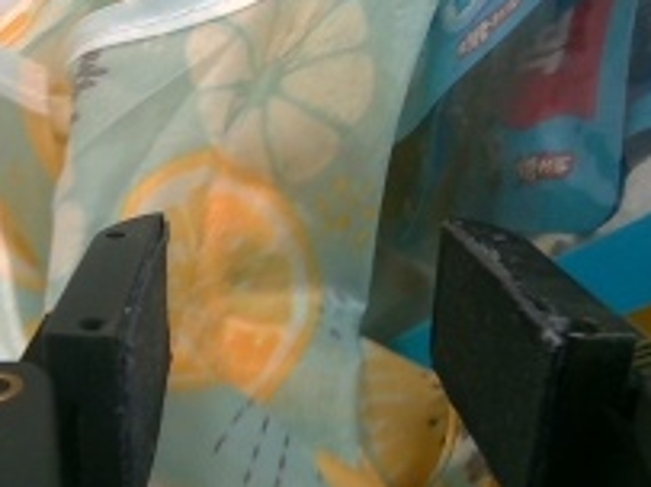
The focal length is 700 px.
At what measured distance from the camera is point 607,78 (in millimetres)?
99

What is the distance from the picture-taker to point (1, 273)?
0.403ft

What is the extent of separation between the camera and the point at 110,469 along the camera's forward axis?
0.071 meters

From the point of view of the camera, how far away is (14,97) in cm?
11.4

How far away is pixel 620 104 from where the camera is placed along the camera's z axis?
3.84 inches

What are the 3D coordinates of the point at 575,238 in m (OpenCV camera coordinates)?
(0.032, -0.001, 0.094)

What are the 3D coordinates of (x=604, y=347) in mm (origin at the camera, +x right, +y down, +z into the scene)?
(26, 10, 70)

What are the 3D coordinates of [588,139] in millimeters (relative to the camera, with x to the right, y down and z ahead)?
(35, -14, 101)

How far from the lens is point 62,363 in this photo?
68mm

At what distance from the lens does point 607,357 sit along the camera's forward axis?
7.0 centimetres

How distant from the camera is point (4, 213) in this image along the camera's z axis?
12.6cm

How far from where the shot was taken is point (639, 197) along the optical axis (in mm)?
94
